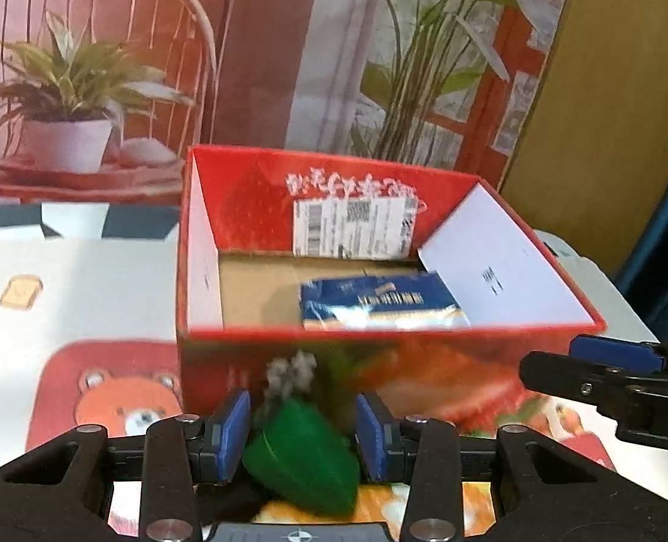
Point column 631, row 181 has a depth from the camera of 653 mm.
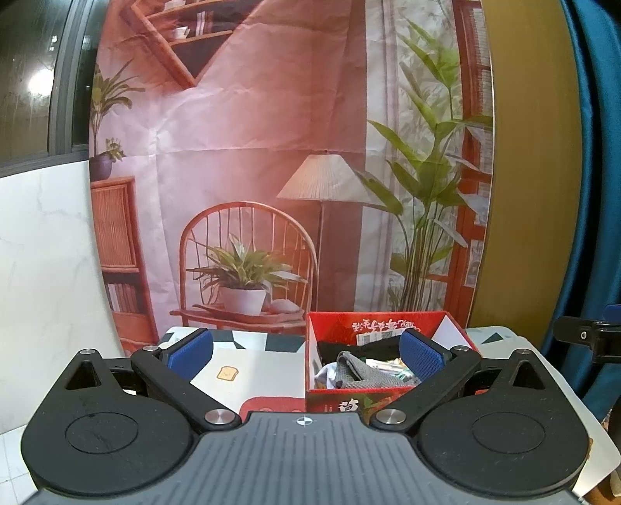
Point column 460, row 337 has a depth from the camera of 500 mm.
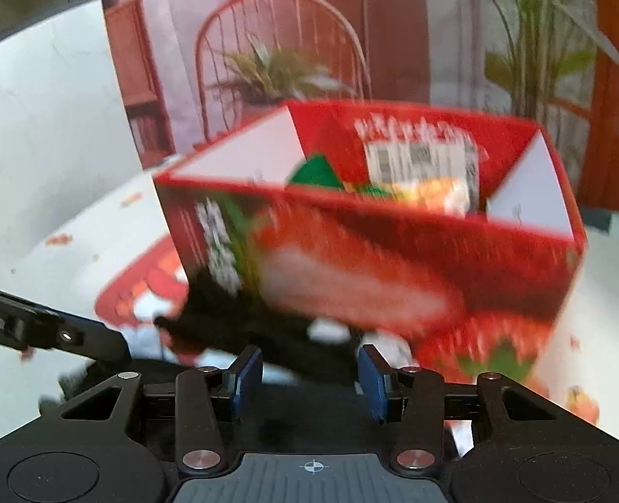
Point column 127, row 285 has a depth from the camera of 377 mm.
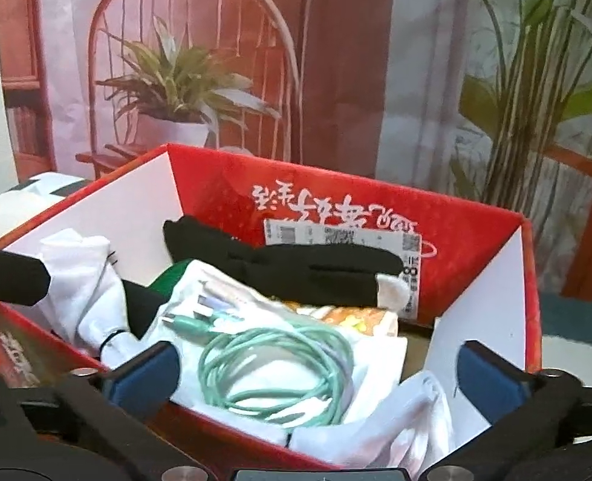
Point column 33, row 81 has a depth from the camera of 773 mm.
